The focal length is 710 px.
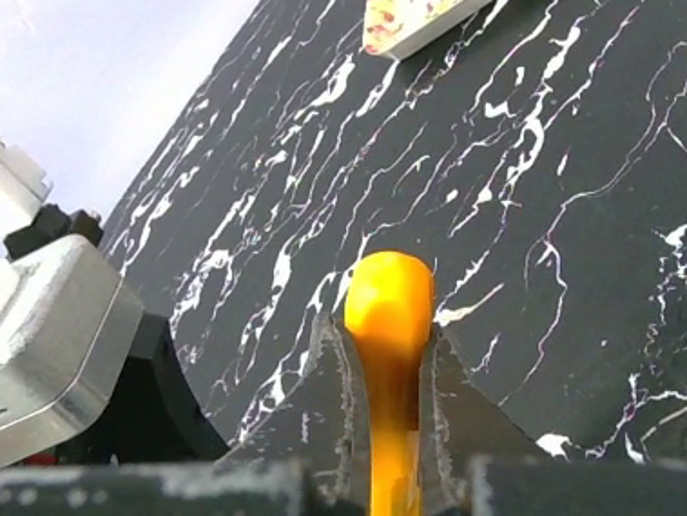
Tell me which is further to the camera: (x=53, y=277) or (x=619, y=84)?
(x=619, y=84)

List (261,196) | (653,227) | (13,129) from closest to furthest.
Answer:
(653,227)
(261,196)
(13,129)

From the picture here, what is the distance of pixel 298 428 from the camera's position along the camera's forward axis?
3.54 inches

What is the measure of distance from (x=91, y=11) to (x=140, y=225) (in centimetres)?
20.2

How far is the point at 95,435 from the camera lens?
0.209m

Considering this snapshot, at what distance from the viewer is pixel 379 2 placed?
17.87 inches

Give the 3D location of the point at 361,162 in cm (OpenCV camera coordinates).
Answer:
(1.1, -5.4, 40.3)

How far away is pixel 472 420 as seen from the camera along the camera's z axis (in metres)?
0.090

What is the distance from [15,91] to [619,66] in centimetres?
54.0

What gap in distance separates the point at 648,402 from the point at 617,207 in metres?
0.078

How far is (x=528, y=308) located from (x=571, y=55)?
0.127m

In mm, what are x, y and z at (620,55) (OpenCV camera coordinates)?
(118, -87, 291)

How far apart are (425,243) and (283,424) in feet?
0.797

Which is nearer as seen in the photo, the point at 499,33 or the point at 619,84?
the point at 619,84

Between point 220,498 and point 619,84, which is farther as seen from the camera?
point 619,84

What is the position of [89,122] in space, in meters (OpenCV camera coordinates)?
(-0.232, -0.125, 0.677)

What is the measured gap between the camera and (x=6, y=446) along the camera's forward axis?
5.75 inches

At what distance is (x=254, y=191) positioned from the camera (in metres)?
0.483

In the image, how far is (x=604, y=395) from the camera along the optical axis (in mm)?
225

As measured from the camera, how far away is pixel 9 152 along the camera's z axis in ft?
0.547

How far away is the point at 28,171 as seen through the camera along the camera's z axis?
0.557 ft

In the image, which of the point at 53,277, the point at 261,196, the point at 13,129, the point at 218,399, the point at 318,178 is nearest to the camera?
the point at 53,277

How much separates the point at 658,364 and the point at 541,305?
0.055m
